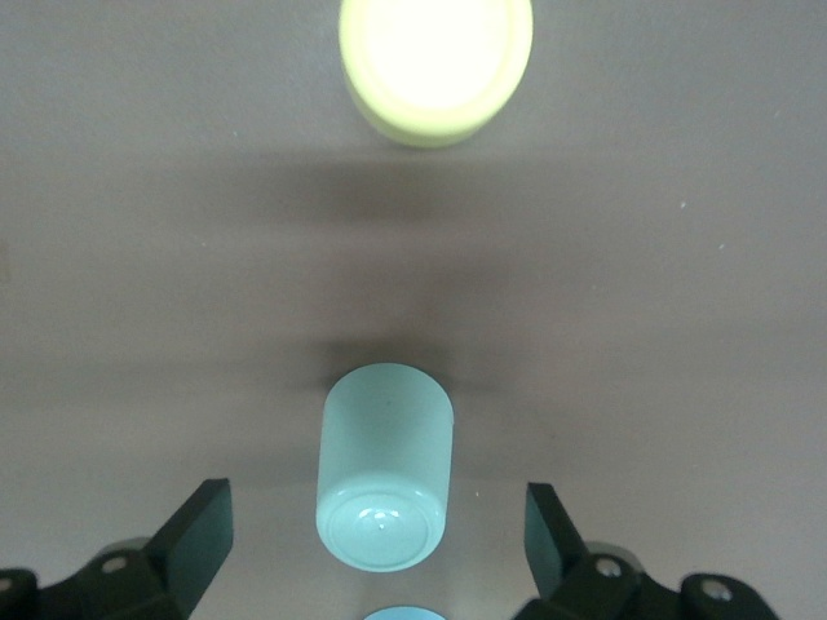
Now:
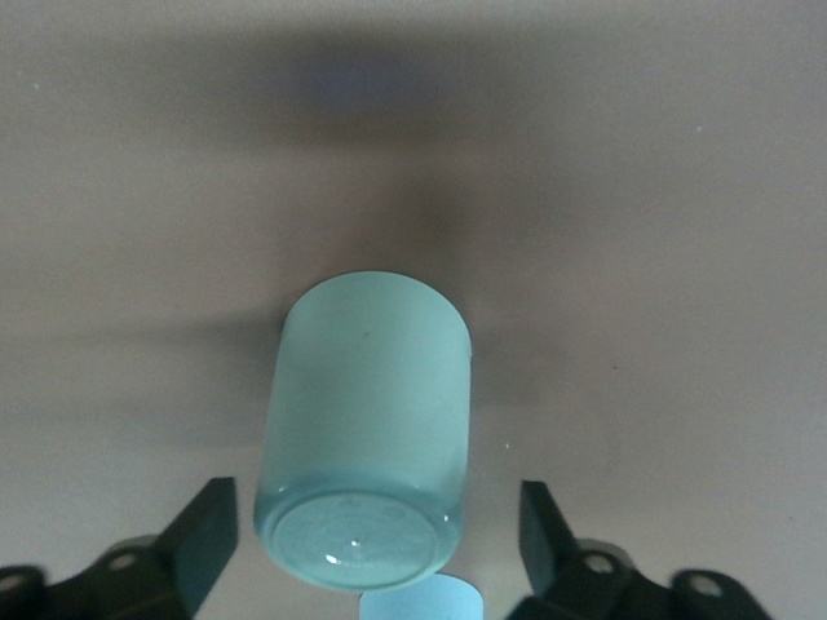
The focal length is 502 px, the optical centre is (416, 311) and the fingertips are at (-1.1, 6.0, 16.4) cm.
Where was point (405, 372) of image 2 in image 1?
[413, 427]
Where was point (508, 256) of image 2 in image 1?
[481, 359]
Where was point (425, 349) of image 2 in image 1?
[425, 415]
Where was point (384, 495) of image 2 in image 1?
[399, 497]
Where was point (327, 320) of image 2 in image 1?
[363, 392]
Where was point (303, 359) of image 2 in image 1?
[347, 415]
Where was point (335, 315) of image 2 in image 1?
[368, 390]
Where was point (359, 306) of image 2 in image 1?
[384, 385]
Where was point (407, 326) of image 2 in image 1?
[414, 399]
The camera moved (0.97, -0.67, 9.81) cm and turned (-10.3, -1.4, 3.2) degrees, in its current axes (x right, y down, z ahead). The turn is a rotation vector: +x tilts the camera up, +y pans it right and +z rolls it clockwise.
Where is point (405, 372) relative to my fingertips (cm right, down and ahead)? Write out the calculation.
Match in image 1: (413, 427)
Lens distortion: small
Without the rotation = (413, 427) rotated by (10.3, 1.4, -3.2) degrees = (429, 334)
Parallax in y = 334 - 372 = -38 px
Pixels from centre = 334 - 311 = 23 px
Depth = (focal length * move down - pixels from centre * move ahead) / parallax = (502 * (-0.67) - 23 * 9.81) / (-38) = (-336.34 - 225.63) / (-38) = -561.97 / (-38) = 14.8 cm
Right of the camera = (x - centre x) * depth / focal length = (405 - 416) * 14.8 / 502 = -0.3 cm
Down from the camera = (y - centre y) * depth / focal length = (372 - 311) * 14.8 / 502 = 1.8 cm
Offset = (right, down, depth) - fingertips = (-0.3, 1.8, 14.8) - (-1.1, 6.0, 16.4) = (0.8, -4.2, -1.6) cm
Between the fingers? no
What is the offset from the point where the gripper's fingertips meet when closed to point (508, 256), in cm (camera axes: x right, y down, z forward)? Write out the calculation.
Match in image 1: (481, 359)
Lens distortion: small, but there's too little parallax to triangulate reliably
Depth by eye: about 17.9 cm
Right of the camera = (x - centre x) * depth / focal length = (508 - 416) * 17.9 / 502 = 3.3 cm
Down from the camera = (y - centre y) * depth / focal length = (256 - 311) * 17.9 / 502 = -2.0 cm
Offset = (right, down, depth) - fingertips = (3.3, -2.0, 17.9) - (-1.1, 6.0, 16.4) = (4.4, -8.0, 1.5) cm
Between the fingers? no
